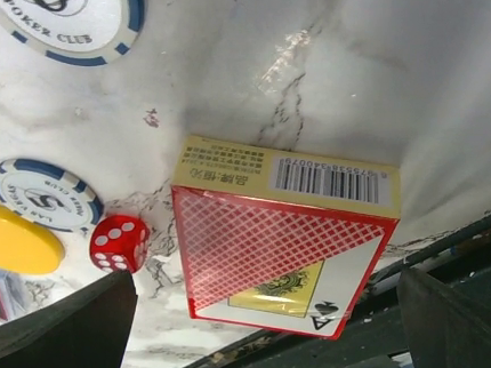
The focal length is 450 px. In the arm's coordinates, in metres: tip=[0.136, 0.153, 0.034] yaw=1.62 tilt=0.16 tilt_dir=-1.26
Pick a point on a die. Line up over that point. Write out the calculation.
Die: pixel (120, 238)
Where the gripper would land: (269, 265)
Offset right in the image ≈ -0.059 m
Offset up in the image ≈ -0.008 m (measured in the arm's xy plane; from this camera angle, the point appears above the landing spot)
Image right, in the arm's axes = (cos(yaw), sin(yaw)) = (cos(1.62), sin(1.62)) = (-0.049, 0.999)
Image up, in the arm's axes = (-sin(yaw), cos(yaw)) = (-0.999, -0.049)
Move = offset right × image right + offset up × image up = -0.059 × (-0.049, 0.999) + (-0.008) × (-0.999, -0.049) = (0.011, -0.059) m
Target = tip + move = (0.136, 0.153) + (0.011, -0.059) = (0.147, 0.094) m
Distance to move = √(0.011² + (-0.059)²) = 0.060 m
Lined up before the move (within 0.02 m)? 0.060 ≥ 0.02, so no
